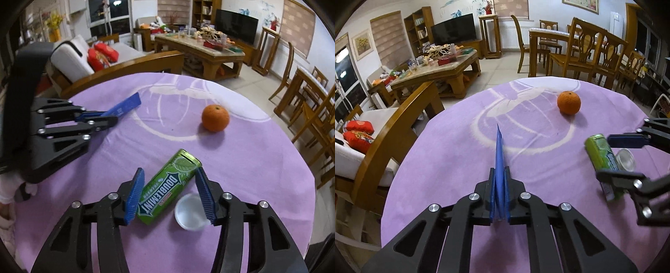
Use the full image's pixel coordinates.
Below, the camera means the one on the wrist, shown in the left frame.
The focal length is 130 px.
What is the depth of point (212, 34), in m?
1.395
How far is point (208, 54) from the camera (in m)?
1.172
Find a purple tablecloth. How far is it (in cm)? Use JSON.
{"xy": [251, 167], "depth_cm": 13.8}
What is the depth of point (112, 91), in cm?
21.5
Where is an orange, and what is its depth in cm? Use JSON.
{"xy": [215, 118], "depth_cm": 15.0}
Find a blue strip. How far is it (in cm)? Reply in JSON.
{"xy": [127, 105], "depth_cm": 17.8}
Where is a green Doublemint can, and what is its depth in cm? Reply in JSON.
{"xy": [167, 185], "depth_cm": 11.3}
